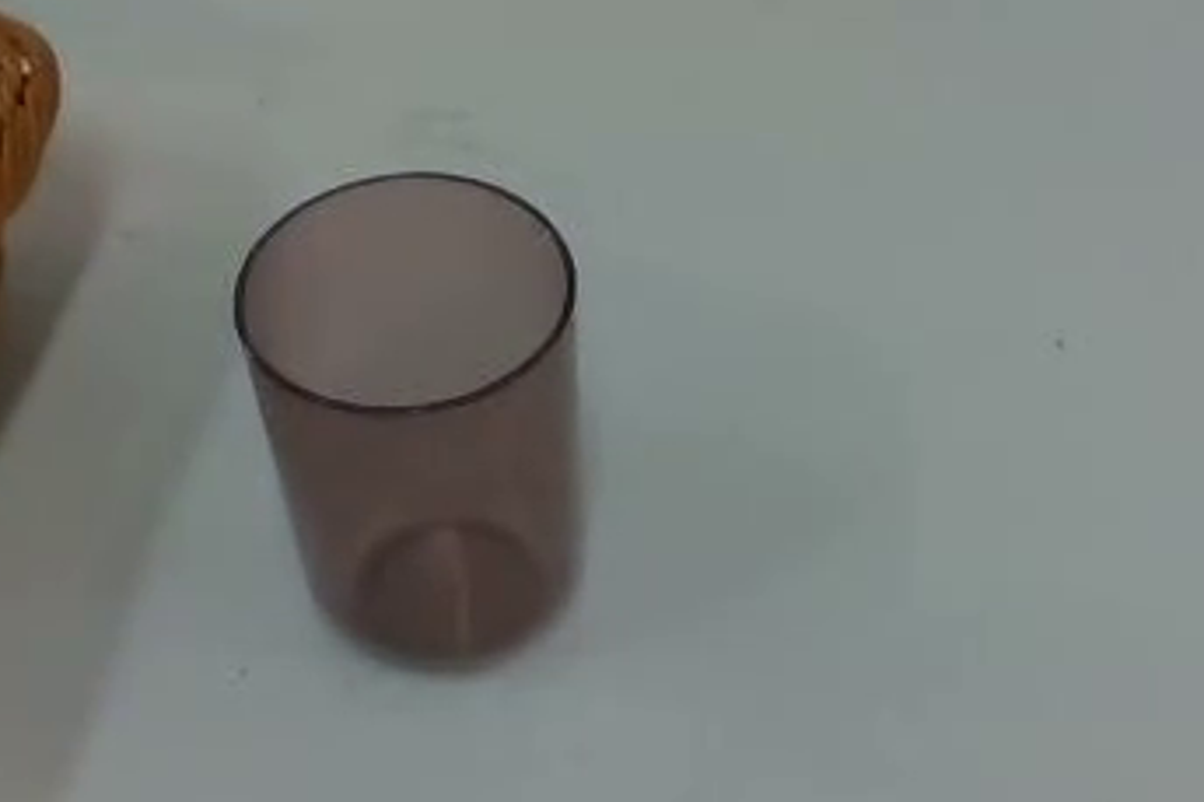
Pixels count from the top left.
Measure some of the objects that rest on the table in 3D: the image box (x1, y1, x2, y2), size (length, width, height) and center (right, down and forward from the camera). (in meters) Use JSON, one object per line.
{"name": "translucent brown cup", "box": [234, 172, 581, 662], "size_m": [0.070, 0.067, 0.099], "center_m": [-0.037, 0.012, 0.460]}

